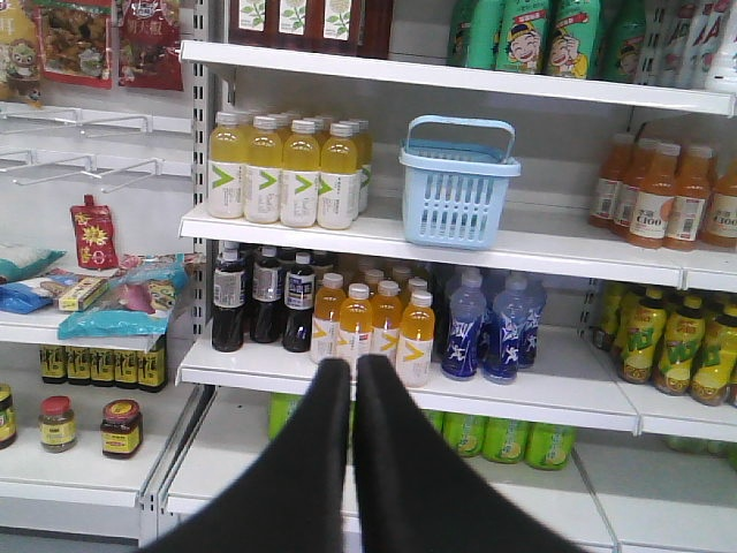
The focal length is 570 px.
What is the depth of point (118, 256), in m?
1.396
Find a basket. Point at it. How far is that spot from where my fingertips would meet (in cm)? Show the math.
Where the fingertips would meet: pixel (355, 394), depth ≈ 12.0 cm
Basket: pixel (455, 182), depth ≈ 93.1 cm
Ahead = object depth - fingertip depth = 93.1 - 12.0 = 81.1 cm
Right of the fingertips ≈ 16.6 cm
Down from the fingertips ≈ -14.3 cm
Straight-line distance = √(ahead² + right² + down²) = √(81.1² + 16.6² + (-14.3)²) = 84.0 cm
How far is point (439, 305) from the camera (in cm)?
102.7
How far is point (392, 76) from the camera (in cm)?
91.0
